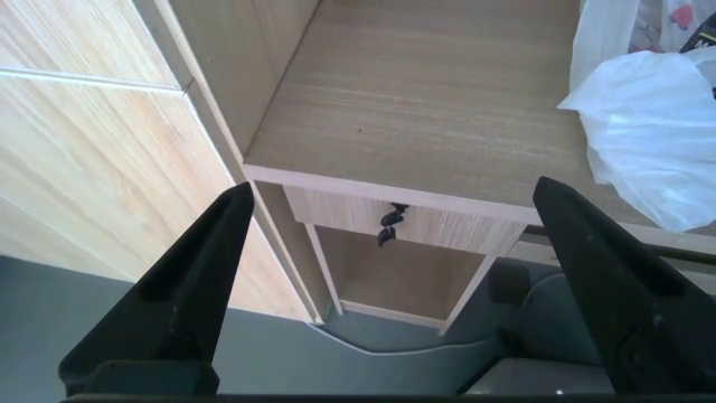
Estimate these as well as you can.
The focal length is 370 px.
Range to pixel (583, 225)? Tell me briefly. Depth: 10.1 cm.
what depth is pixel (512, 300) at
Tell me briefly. Around 95.6 cm.
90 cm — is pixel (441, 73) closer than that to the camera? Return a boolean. True
